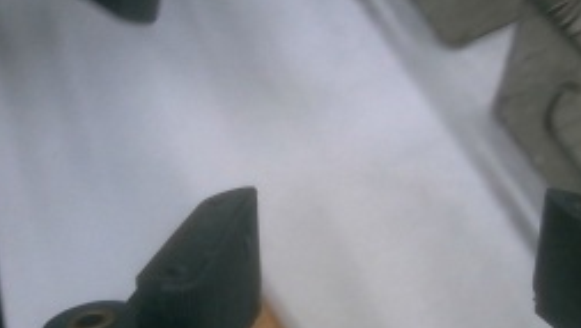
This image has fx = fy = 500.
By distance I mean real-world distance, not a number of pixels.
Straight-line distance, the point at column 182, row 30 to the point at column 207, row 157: 8.3 cm.
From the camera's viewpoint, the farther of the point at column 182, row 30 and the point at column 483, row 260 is the point at column 182, row 30.
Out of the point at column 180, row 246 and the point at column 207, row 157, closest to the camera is the point at column 180, row 246.
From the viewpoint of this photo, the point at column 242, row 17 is 28.6 cm away.
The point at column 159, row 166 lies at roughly 25.0 cm from the camera.
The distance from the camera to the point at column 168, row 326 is 6.9 cm.
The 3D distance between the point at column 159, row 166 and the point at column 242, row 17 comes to 9.7 cm.
